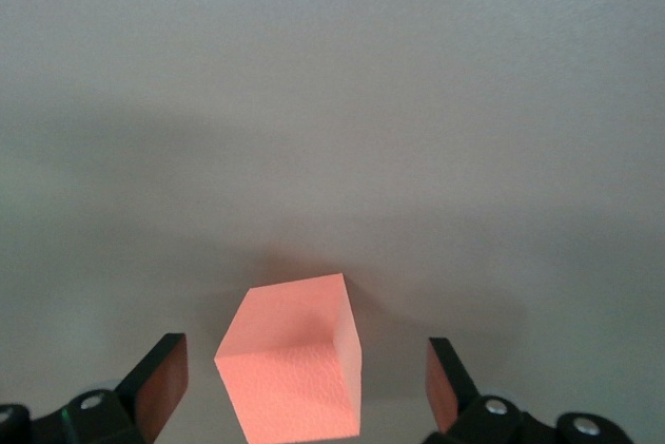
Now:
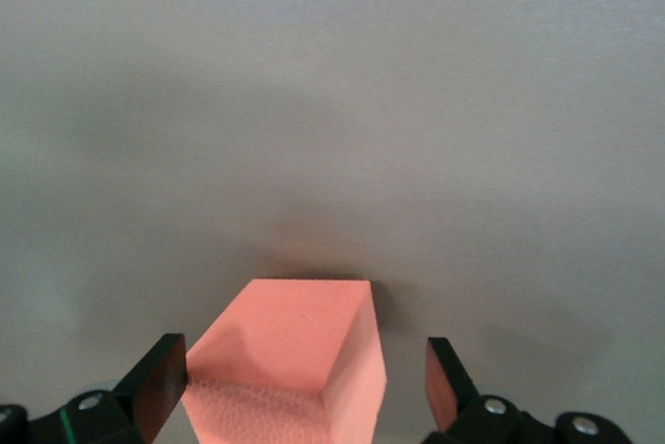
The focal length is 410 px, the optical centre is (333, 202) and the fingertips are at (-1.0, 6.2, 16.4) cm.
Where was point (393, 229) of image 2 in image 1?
[358, 233]
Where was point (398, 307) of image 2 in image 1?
[367, 292]
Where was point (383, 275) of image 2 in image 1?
[353, 269]
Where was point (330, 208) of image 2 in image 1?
[308, 222]
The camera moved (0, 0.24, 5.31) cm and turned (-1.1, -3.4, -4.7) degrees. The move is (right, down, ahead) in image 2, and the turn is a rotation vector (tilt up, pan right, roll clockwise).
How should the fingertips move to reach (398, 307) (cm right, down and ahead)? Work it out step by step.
Same point in image 1: (367, 292)
Lens distortion: small
Without the rotation = (367, 292) rotated by (1.1, 3.4, 4.7) degrees = (384, 288)
Parallax in y = 288 - 307 = -19 px
Pixels from centre = 288 - 202 = 86 px
Depth = (focal length × move down - pixels from centre × move ahead) / parallax = (410 × 0.24 - 86 × 5.31) / (-19) = (98.4 - 456.66) / (-19) = -358.26 / (-19) = 18.9 cm
Right of the camera = (x - centre x) × depth / focal length = (398 - 333) × 18.9 / 410 = 3.0 cm
Down from the camera = (y - centre y) × depth / focal length = (307 - 202) × 18.9 / 410 = 4.8 cm
Offset = (right, down, depth) - fingertips = (3.0, 4.8, 18.9) - (-1.0, 6.2, 16.4) = (4.0, -1.4, 2.5) cm
Between the fingers? no
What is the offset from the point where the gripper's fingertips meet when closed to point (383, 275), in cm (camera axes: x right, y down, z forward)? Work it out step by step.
Same point in image 1: (353, 269)
Lens distortion: small
Without the rotation = (353, 269) rotated by (1.1, 3.4, 4.7) degrees = (372, 264)
Parallax in x = 372 - 383 = -11 px
Pixels from centre = 372 - 333 = 39 px
Depth = (focal length × move right - pixels from centre × move ahead) / parallax = (410 × 0 - 39 × 5.31) / (-11) = (0 - 207.09) / (-11) = -207.09 / (-11) = 18.8 cm
Right of the camera = (x - centre x) × depth / focal length = (383 - 333) × 18.8 / 410 = 2.3 cm
Down from the camera = (y - centre y) × depth / focal length = (275 - 202) × 18.8 / 410 = 3.3 cm
Offset = (right, down, depth) - fingertips = (2.3, 3.3, 18.8) - (-1.0, 6.2, 16.4) = (3.3, -2.9, 2.4) cm
Between the fingers? no
